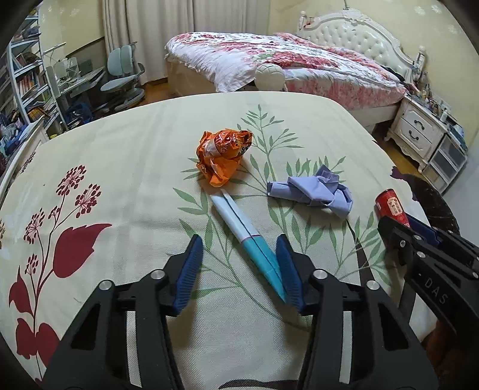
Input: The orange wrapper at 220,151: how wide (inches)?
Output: 1.5in.
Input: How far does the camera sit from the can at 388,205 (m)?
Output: 0.125m.
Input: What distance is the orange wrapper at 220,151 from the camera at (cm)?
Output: 13.2cm.
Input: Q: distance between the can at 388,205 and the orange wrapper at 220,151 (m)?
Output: 0.151m.
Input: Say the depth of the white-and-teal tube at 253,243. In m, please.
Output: 0.114m.
